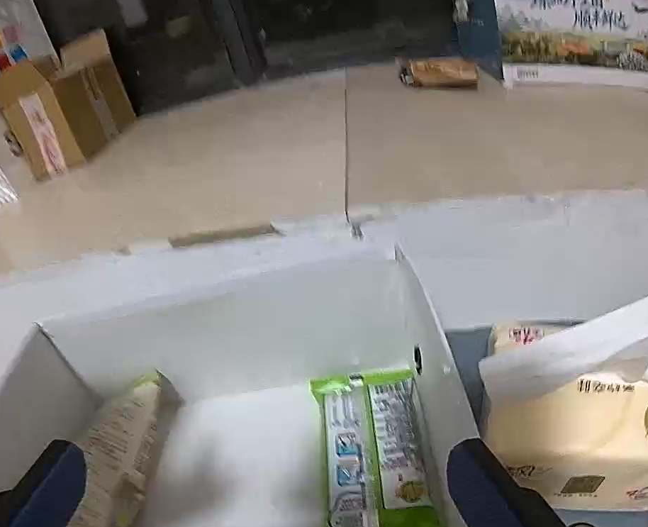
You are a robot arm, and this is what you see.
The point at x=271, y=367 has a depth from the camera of 12.9 inches.
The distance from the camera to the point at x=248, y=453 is 11.7 inches.
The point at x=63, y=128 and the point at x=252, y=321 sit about 21.2 inches from each other.
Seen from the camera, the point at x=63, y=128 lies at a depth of 23.4 inches.
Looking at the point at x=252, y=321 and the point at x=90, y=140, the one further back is the point at x=90, y=140.
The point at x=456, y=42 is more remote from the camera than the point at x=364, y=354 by 15.2 inches.
